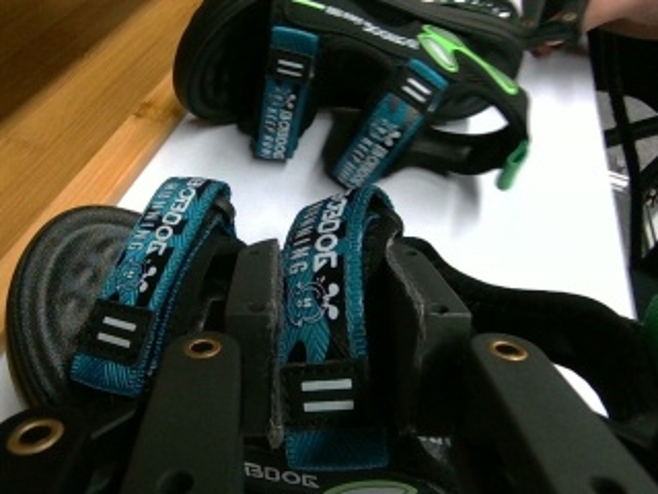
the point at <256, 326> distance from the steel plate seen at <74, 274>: Not in view.
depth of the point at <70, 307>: 0.132 meters.
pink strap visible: False.
